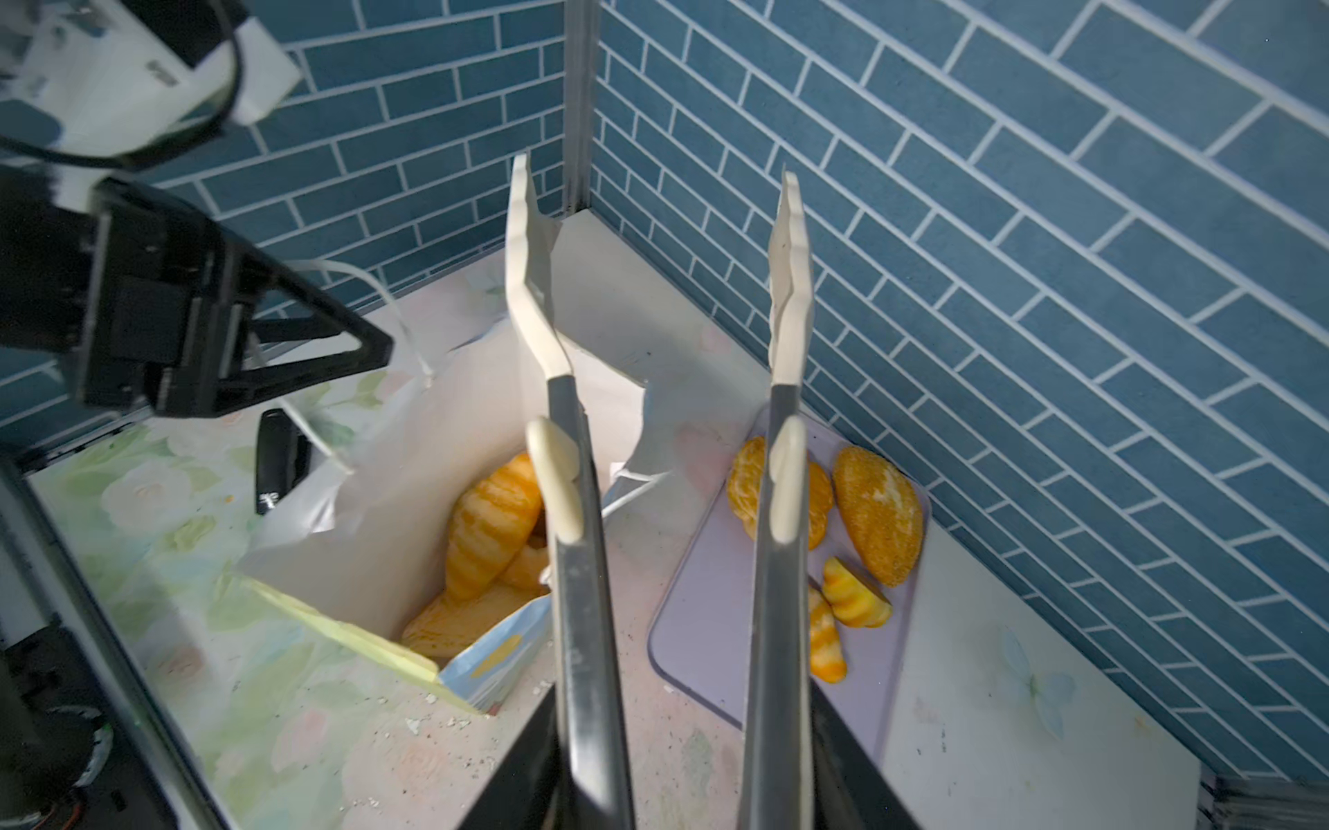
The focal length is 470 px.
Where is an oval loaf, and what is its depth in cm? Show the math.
Location: (878, 514)
Edge pixels: (845, 526), (917, 498)
Apparent span = √((917 - 845)² + (526 - 498)²) = 77 px
True span ≈ 9.0 cm
Distance = focal length × true span / apparent span = 470 × 9.0 / 77 = 54.9 cm
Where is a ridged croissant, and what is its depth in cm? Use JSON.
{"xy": [489, 524], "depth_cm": 38.7}
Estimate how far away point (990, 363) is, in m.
0.51
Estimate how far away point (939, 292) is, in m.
0.50
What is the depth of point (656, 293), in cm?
72.3
